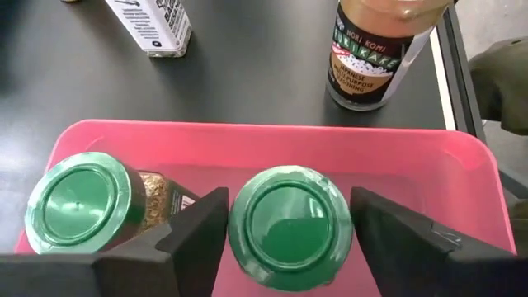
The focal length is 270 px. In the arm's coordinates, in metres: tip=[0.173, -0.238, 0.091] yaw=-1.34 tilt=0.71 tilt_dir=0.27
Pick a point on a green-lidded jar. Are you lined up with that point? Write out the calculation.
Green-lidded jar: pixel (290, 224)
Going straight down, the gripper lands at: (291, 197)
Error right in the picture ≈ -0.001 m
Error up in the picture ≈ -0.013 m
Picture right, in the arm's axes = (cos(yaw), sin(yaw)) = (cos(-1.34), sin(-1.34)) = (0.229, -0.973)
Picture up, in the arm's axes = (-sin(yaw), cos(yaw)) = (0.973, 0.229)
Move = error right × picture right + error up × picture up = -0.001 × (0.229, -0.973) + (-0.013) × (0.973, 0.229) = (-0.013, -0.002) m
Goal = tip + move = (0.173, -0.238) + (-0.013, -0.002) = (0.160, -0.240) m
Distance to move = √((-0.013)² + (-0.002)²) = 0.013 m
Lined up (within 0.02 m)? 0.013 < 0.02, so yes
